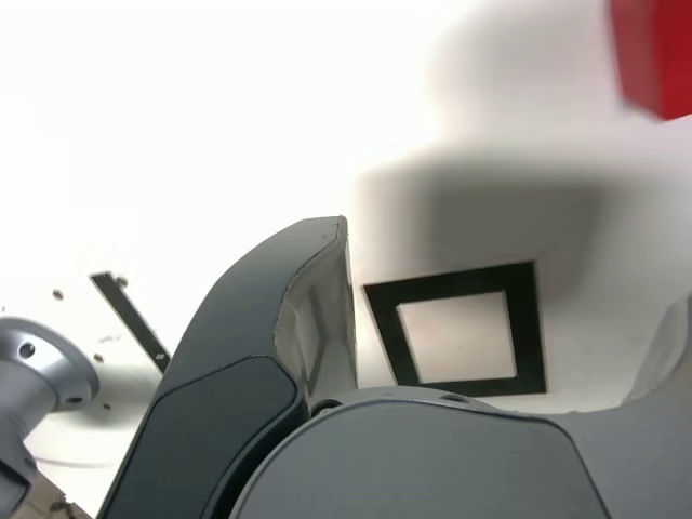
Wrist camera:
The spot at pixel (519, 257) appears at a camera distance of 22.4 cm.
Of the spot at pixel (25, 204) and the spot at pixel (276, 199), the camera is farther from the spot at pixel (25, 204).
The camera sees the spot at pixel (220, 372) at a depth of 7.3 cm.
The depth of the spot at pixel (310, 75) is 19.3 cm.
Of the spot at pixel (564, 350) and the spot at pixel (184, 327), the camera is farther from the spot at pixel (184, 327).
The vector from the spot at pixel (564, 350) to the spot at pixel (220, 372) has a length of 24.0 cm.
